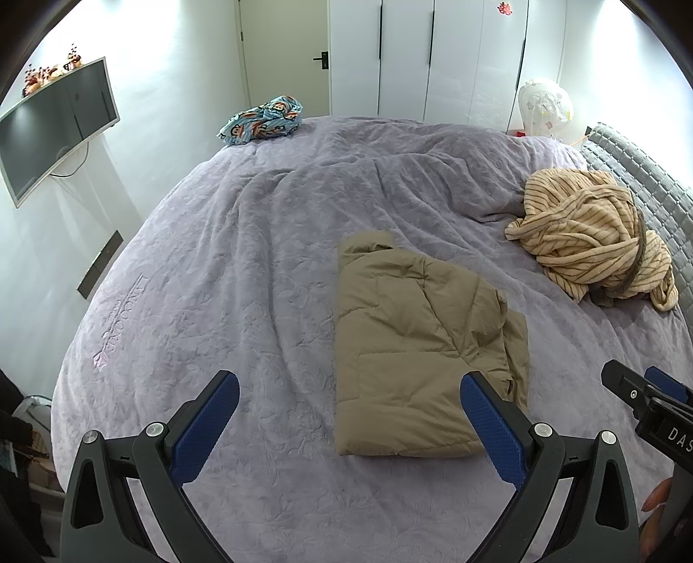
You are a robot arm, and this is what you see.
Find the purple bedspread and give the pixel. <243, 269>
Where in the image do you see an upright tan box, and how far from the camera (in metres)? I can't see the upright tan box here.
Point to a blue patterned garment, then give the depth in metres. <262, 118>, 0.932 meters
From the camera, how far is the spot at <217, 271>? Roughly 0.529 meters from the viewpoint.
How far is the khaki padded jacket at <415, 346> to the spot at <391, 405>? My estimate is 0.082 meters.
